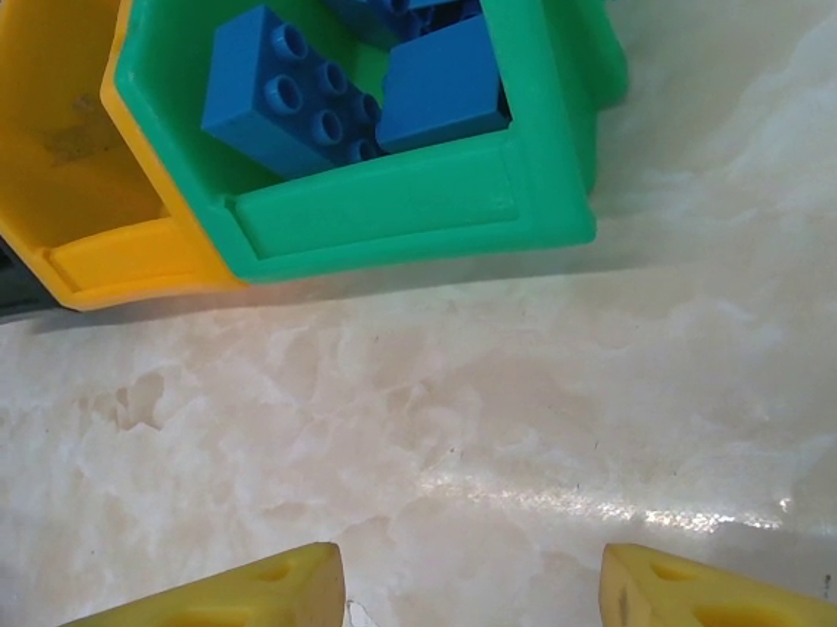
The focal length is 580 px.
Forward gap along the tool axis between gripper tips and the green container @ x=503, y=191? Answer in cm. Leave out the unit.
6.6
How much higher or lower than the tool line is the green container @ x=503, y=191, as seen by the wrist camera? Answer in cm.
up 4.9
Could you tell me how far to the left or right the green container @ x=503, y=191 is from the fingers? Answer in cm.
right 0.7
